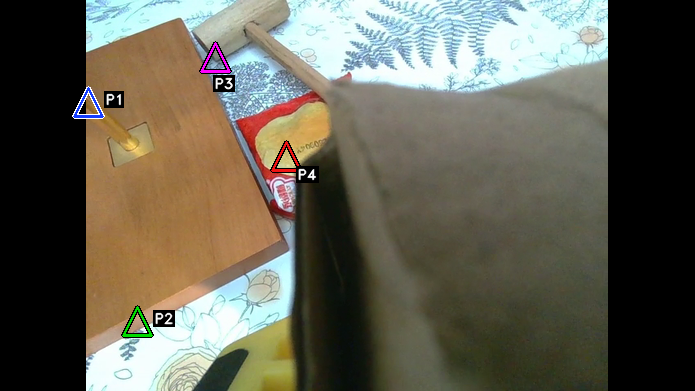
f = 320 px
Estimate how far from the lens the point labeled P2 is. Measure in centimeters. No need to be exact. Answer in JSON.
{"answer_cm": 16}
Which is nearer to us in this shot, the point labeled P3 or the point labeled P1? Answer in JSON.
{"answer": "point labeled P1"}
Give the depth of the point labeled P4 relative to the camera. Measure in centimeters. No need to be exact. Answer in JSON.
{"answer_cm": 18}
